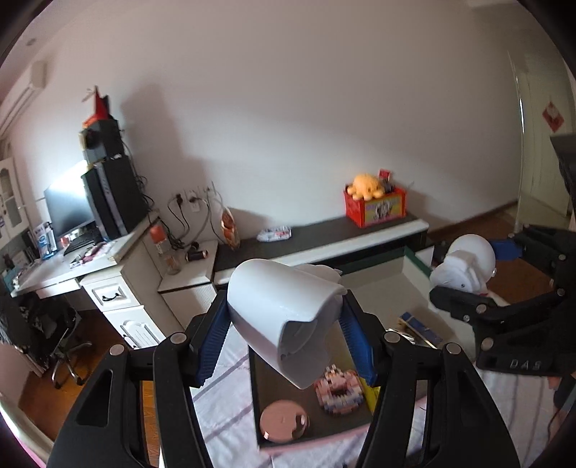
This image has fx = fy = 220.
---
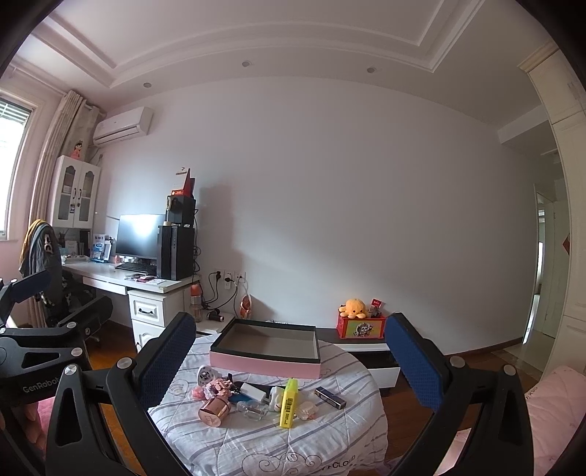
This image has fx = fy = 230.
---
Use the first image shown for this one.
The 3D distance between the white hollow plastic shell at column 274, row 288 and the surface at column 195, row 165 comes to 1.19 metres.
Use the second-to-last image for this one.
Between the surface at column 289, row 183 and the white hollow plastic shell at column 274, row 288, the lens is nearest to the white hollow plastic shell at column 274, row 288.
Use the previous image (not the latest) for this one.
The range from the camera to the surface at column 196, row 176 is 1.12 metres.
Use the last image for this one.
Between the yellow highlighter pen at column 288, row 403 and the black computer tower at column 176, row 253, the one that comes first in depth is the yellow highlighter pen.
